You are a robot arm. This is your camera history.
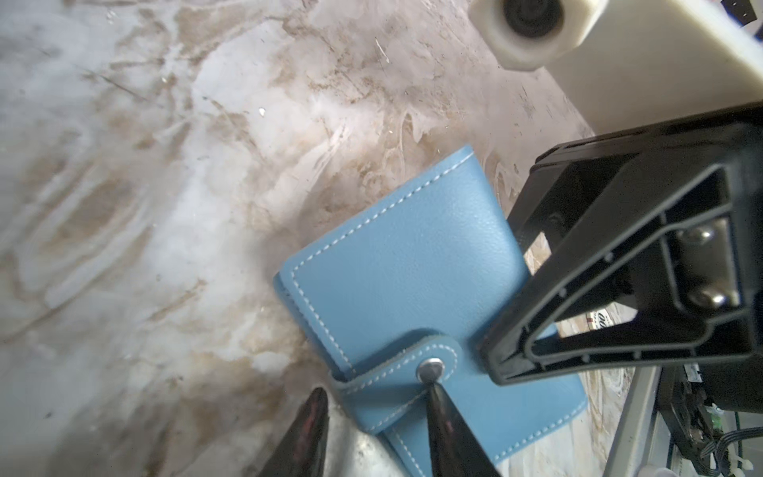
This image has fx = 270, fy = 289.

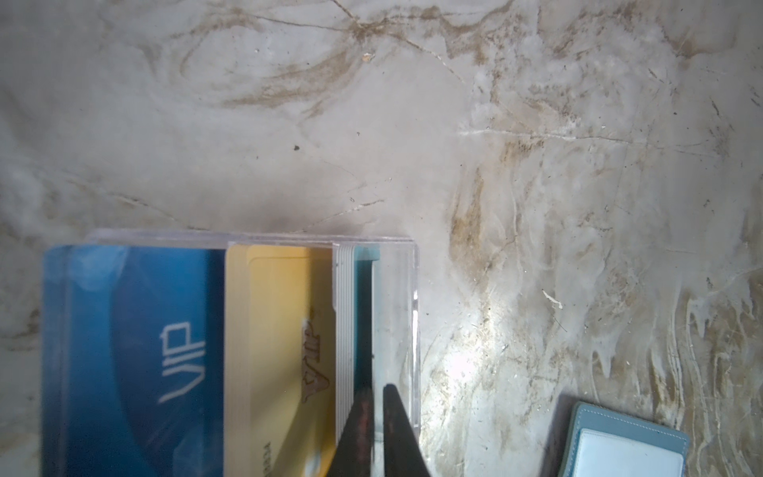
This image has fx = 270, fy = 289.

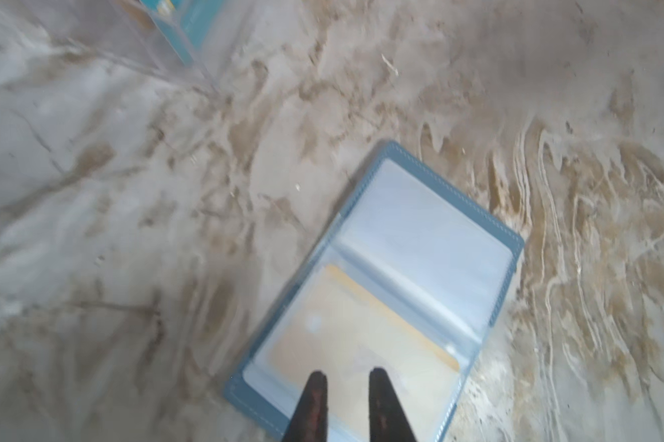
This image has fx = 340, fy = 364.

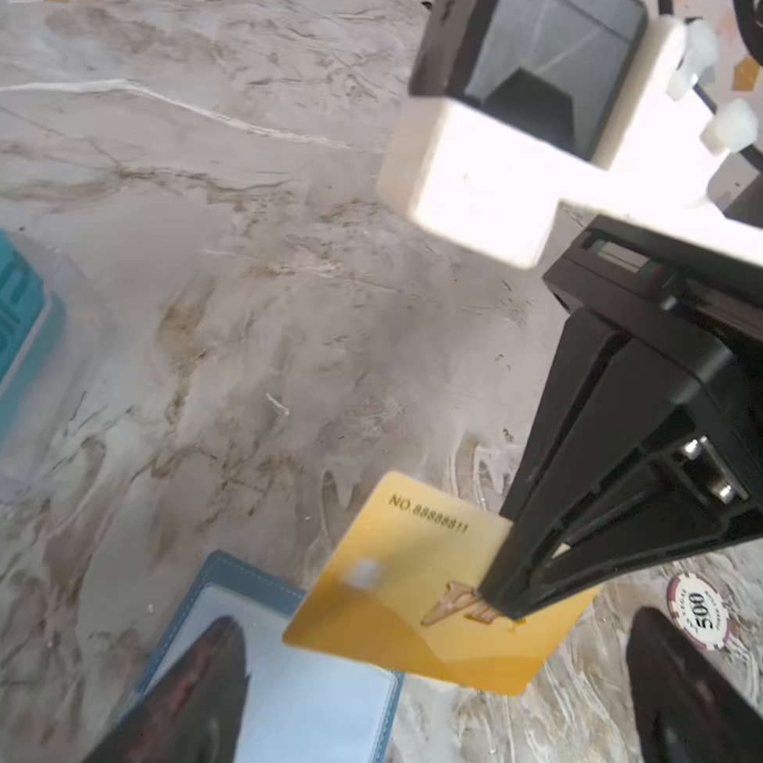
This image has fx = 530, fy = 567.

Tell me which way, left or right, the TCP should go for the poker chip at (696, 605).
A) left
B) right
B
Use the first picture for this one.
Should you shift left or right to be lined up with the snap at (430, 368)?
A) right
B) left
A
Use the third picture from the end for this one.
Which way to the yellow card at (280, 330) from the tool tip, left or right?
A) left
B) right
A
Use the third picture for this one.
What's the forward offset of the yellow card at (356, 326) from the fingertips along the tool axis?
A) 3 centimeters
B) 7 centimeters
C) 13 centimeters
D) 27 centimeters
B
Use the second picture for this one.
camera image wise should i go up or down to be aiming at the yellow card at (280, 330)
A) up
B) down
A
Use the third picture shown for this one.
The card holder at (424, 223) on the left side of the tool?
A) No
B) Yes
A
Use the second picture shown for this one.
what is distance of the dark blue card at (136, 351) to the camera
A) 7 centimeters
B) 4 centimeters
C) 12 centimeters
A
